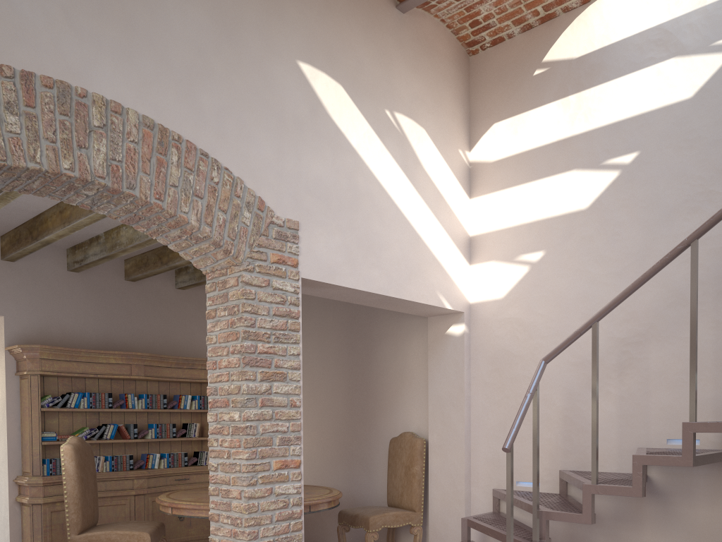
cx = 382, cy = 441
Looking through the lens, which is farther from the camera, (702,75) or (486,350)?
(486,350)

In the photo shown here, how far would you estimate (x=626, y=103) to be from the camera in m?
4.50

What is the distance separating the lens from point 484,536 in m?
5.39

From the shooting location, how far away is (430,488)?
222 inches

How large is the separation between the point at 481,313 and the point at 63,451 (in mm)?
3402

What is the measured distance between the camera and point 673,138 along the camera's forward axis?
14.1 ft

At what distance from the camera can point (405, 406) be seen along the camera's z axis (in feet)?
19.4

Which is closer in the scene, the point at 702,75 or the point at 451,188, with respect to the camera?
the point at 702,75

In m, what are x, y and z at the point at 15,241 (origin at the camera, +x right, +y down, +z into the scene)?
(-2.95, -1.61, 5.13)

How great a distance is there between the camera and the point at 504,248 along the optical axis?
5178mm

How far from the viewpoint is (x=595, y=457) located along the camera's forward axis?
378 cm

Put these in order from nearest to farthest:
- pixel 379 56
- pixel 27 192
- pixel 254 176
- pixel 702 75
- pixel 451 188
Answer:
pixel 27 192 → pixel 254 176 → pixel 702 75 → pixel 379 56 → pixel 451 188

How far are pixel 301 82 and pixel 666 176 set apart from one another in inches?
98.2

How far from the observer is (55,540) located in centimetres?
545

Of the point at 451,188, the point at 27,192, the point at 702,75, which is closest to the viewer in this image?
the point at 27,192

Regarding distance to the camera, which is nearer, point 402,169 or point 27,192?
point 27,192

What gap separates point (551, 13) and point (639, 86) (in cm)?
99

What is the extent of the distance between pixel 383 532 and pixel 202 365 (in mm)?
2478

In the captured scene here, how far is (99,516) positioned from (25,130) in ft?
12.2

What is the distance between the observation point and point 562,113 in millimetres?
4815

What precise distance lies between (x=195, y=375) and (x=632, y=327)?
413 centimetres

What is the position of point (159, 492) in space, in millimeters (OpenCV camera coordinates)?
(-2150, 492, 6164)

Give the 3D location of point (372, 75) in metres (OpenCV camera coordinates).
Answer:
(-0.07, -2.56, 4.47)
